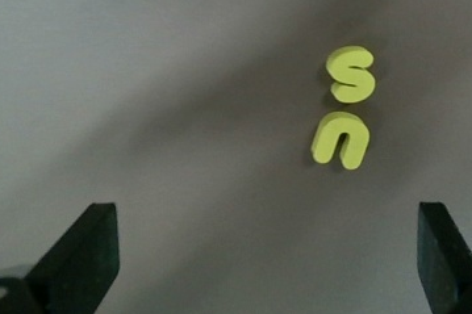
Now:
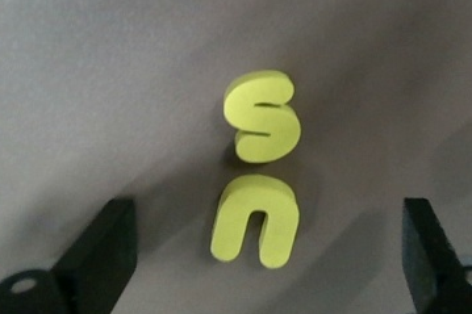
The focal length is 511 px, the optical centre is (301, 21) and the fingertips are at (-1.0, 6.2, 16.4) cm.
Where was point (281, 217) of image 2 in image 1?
[358, 138]
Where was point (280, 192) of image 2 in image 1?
[358, 122]
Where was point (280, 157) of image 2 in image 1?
[361, 99]
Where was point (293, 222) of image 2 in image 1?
[365, 141]
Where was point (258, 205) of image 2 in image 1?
[344, 129]
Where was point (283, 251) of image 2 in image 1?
[357, 159]
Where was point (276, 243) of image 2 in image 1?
[354, 154]
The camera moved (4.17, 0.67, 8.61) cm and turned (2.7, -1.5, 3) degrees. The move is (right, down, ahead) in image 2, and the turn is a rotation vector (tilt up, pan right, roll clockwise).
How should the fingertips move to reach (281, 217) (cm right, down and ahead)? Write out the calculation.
Match in image 1: (358, 138)
Lens distortion: small
Without the rotation = (358, 138) rotated by (-2.7, 1.5, -3) degrees = (379, 161)
Parallax in x = 379 - 281 = 98 px
Pixels from centre = 379 - 301 = 78 px
Depth = (focal length * move right - pixels from centre * move ahead) / parallax = (511 * 4.17 - 78 * 8.61) / 98 = (2130.87 - 671.58) / 98 = 1459.29 / 98 = 14.9 cm
Right of the camera = (x - centre x) * depth / focal length = (281 - 301) * 14.9 / 511 = -0.6 cm
Down from the camera = (y - centre y) * depth / focal length = (217 - 21) * 14.9 / 511 = 5.7 cm
Offset = (right, down, depth) - fingertips = (-0.6, 5.7, 14.9) - (-1.0, 6.2, 16.4) = (0.4, -0.5, -1.5) cm
Would the fingertips close on that exact spot? yes
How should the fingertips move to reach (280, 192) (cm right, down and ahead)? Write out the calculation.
Match in image 1: (358, 122)
Lens distortion: small
Without the rotation = (358, 122) rotated by (-2.7, 1.5, -3) degrees = (378, 144)
Parallax in x = 378 - 280 = 98 px
Pixels from centre = 378 - 301 = 77 px
Depth = (focal length * move right - pixels from centre * move ahead) / parallax = (511 * 4.17 - 77 * 8.61) / 98 = (2130.87 - 662.97) / 98 = 1467.9 / 98 = 15.0 cm
Right of the camera = (x - centre x) * depth / focal length = (280 - 301) * 15.0 / 511 = -0.6 cm
Down from the camera = (y - centre y) * depth / focal length = (192 - 21) * 15.0 / 511 = 5.0 cm
Offset = (right, down, depth) - fingertips = (-0.6, 5.0, 15.0) - (-1.0, 6.2, 16.4) = (0.4, -1.2, -1.4) cm
Would the fingertips close on that exact spot? maybe
